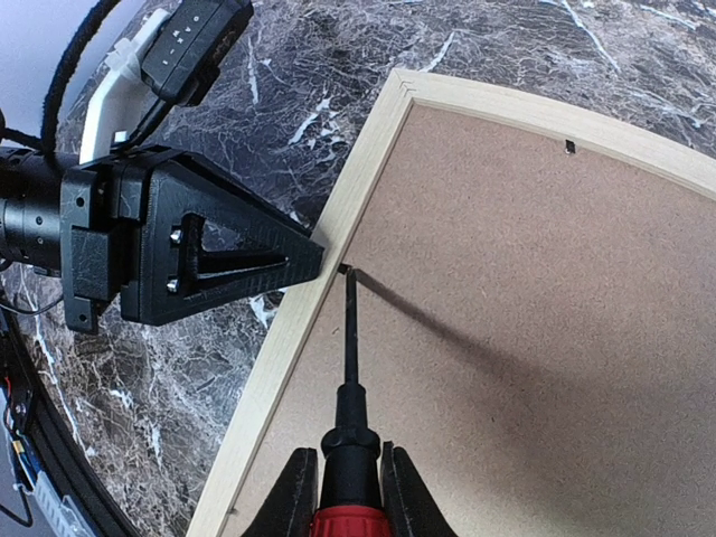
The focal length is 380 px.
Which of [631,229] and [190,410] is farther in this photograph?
[190,410]

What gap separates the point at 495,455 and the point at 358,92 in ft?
0.694

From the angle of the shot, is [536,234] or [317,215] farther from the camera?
[317,215]

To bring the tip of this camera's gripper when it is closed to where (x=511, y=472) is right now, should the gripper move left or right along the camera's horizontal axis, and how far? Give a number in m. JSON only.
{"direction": "right", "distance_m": 0.065}

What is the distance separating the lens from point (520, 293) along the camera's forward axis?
0.146m

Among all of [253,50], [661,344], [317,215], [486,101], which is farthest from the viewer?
[253,50]

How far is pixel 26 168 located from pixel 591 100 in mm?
283

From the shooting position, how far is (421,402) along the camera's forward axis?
0.151 m

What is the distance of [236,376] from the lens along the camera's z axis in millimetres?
207

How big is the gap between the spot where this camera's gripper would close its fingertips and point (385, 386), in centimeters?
6.6

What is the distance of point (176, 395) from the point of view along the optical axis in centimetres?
22.0

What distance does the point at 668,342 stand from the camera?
0.116m

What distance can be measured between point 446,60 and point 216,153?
168mm

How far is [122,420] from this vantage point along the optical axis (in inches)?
9.22

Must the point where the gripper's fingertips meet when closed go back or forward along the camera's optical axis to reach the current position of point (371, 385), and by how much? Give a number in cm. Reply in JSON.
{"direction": "forward", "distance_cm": 6.6}

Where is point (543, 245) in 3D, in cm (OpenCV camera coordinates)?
(8.2, -1.0, 14.7)

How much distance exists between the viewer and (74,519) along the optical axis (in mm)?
230

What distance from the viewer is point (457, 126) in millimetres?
175

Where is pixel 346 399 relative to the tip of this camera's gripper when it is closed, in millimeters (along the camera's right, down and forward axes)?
(-1, -15, 10)

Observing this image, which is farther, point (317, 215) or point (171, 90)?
point (317, 215)

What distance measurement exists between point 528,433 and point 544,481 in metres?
0.022

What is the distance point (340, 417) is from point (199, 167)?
12.6 cm

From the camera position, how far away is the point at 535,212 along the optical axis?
0.151 meters

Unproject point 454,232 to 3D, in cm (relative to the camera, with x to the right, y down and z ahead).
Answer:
(4.7, -1.6, 16.3)

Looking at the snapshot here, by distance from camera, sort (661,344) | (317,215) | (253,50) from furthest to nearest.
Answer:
(253,50) → (317,215) → (661,344)

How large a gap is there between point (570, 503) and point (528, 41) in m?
0.245

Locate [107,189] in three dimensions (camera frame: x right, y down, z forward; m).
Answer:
(-0.086, -0.029, 0.117)
